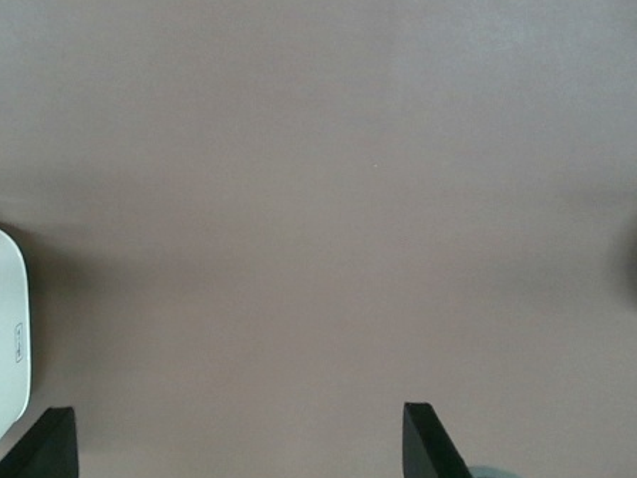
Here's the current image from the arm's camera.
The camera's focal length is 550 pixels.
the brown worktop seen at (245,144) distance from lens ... 54.1 centimeters
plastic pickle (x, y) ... can't see any plastic pickle
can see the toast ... no
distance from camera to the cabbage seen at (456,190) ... cabbage not visible
